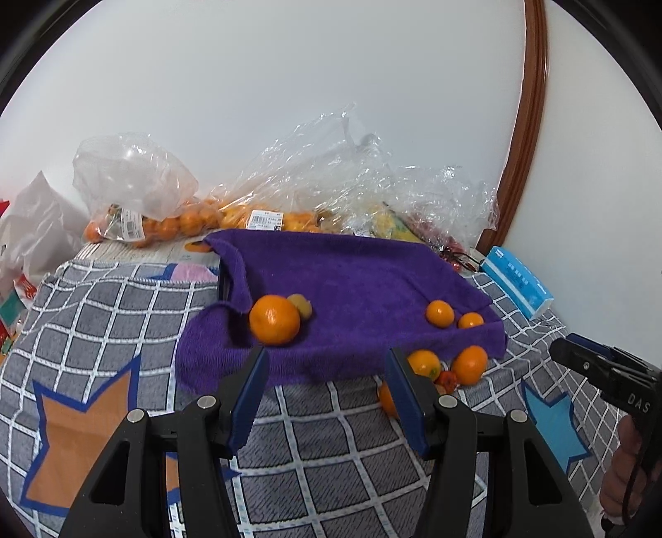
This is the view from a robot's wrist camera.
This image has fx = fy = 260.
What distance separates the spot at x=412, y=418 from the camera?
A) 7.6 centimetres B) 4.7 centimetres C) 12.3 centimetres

A)

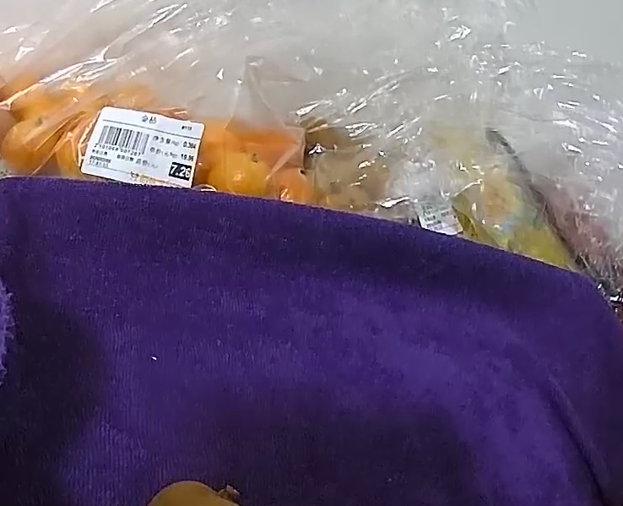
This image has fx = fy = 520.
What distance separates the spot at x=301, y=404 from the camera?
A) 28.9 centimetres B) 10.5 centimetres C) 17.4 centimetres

C)

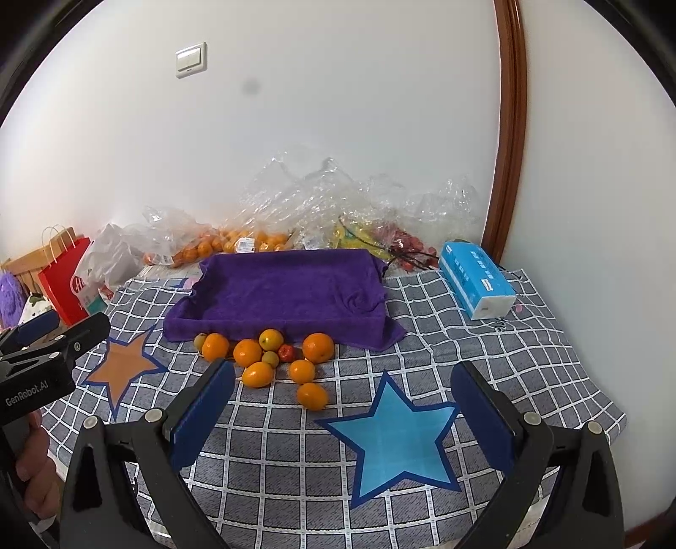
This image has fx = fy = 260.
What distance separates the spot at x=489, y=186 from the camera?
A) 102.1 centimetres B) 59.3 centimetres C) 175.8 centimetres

B)

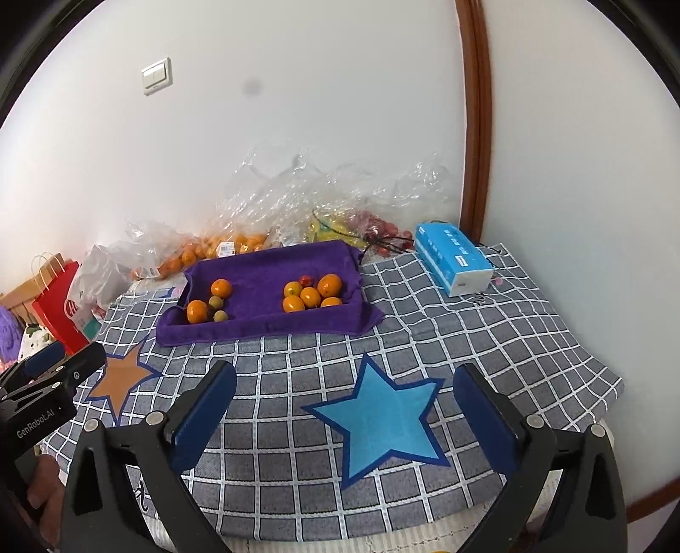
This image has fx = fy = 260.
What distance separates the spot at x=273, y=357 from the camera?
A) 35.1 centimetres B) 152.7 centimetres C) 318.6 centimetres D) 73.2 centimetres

A)

